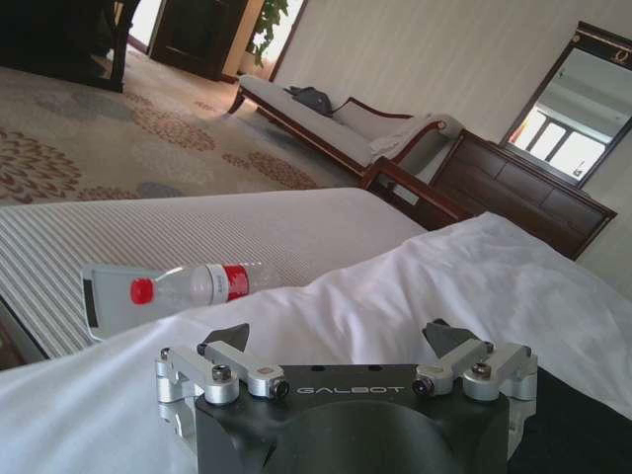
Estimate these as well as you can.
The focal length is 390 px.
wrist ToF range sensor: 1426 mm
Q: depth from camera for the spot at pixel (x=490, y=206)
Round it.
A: The distance between the camera and the spot at pixel (x=490, y=206) comes out to 9 feet.
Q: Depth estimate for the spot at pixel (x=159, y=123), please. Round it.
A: From the lens, the spot at pixel (x=159, y=123) is about 8 feet away.
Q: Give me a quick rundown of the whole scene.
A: Tilted view of a carpeted room that looks like a hotel room or bedroom, with rumpled white bedding in the foreground. A clear bottle with a red cap lies on its side by a flat, light-colored item on a striped surface. Further back there's a chaise-style sofa with a dark item on it, dark wood furniture and a framed mirror on the wall.
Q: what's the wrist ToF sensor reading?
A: 1426 mm
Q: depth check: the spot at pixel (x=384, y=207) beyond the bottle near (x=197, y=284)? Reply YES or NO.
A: YES
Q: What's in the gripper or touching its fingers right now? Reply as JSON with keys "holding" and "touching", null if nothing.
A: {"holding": null, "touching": null}
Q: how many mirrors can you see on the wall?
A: There is one mirror on the wall.
